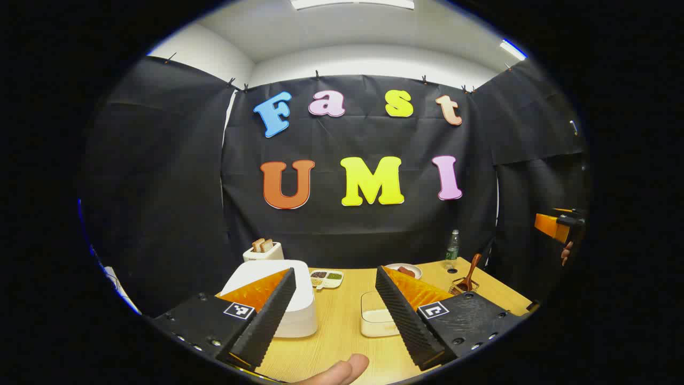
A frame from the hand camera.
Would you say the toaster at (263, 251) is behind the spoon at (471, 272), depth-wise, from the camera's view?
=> yes
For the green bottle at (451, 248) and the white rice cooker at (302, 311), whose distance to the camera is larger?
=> the green bottle
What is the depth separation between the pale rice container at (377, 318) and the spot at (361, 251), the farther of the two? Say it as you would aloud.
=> twenty inches
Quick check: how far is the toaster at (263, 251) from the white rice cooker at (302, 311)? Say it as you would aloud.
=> seventeen inches
